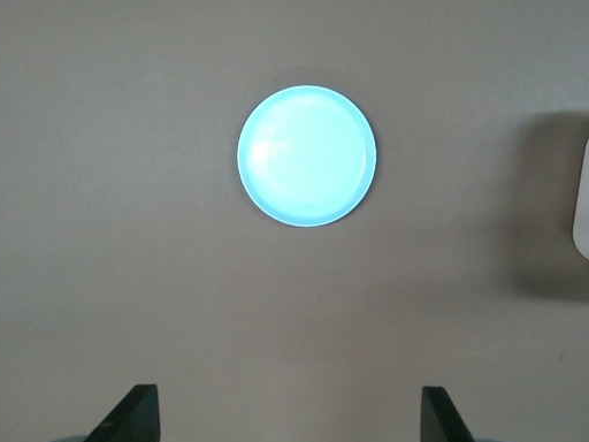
Measured across, the light blue plate comes to 18 centimetres.
